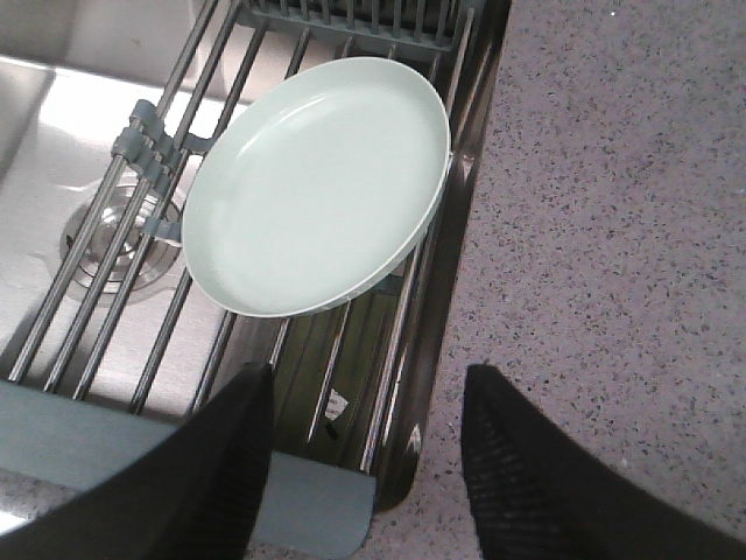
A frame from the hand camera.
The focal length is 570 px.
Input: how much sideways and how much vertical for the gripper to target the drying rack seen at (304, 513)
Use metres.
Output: Move 0.026m left and 0.104m down.
